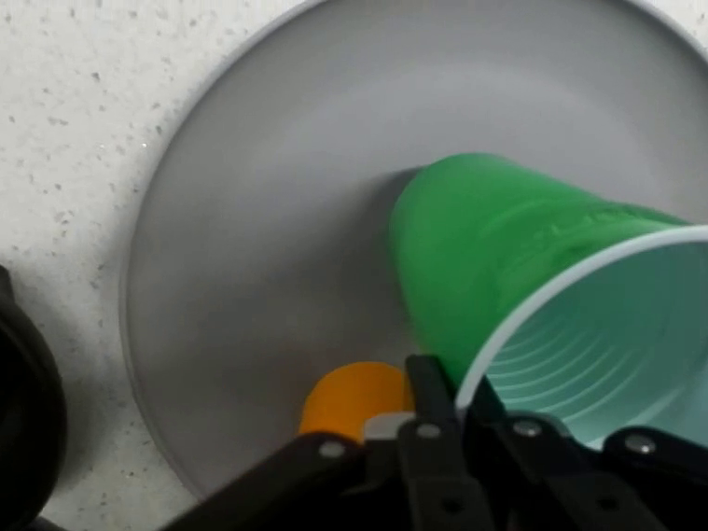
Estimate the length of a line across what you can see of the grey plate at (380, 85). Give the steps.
True size ≈ 23.5 cm
Edge pixels: (123, 310), (696, 48)
Size in pixels = sqrt((696 - 123)^2 + (310 - 48)^2) = 630 px
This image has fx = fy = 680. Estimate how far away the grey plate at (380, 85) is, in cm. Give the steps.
Depth = focal length * true size / size in pixels = 680 * 23.5 / 630 = 25.4 cm
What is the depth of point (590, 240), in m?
0.138
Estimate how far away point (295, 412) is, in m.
0.299
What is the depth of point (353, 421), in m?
0.247
